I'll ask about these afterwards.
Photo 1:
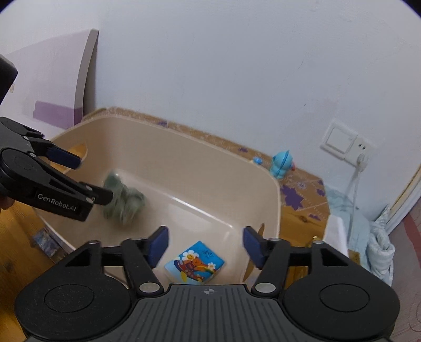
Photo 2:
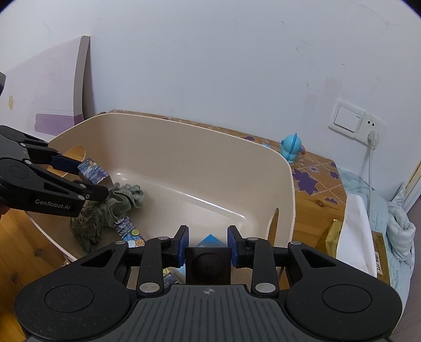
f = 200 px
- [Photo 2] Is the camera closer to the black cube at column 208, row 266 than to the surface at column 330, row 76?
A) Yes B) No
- A
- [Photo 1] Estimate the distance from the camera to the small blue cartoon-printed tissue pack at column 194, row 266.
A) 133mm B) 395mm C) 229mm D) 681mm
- C
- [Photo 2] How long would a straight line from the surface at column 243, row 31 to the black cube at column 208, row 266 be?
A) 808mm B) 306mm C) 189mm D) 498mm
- D
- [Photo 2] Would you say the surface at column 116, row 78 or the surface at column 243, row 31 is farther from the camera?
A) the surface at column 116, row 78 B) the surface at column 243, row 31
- A
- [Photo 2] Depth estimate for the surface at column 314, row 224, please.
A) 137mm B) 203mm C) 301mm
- C
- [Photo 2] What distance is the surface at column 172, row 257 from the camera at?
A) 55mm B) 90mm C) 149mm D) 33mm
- B
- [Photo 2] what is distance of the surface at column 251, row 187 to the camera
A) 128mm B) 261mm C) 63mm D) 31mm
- B
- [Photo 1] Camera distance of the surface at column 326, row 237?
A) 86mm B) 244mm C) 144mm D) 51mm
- B
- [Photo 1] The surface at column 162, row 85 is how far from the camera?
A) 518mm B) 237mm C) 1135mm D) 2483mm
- A
